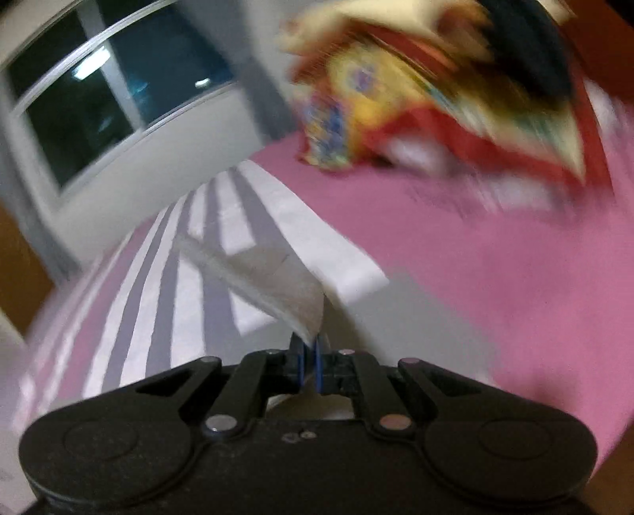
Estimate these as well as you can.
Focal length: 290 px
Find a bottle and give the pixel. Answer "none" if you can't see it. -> none
Depth of the cloth located at 396,329 from the viewer? Answer "none" if you can't see it. -> 24.9cm
depth from camera for the point at 282,193 -> 62.6cm
What is the depth value of the point at 68,325? -> 64.5cm
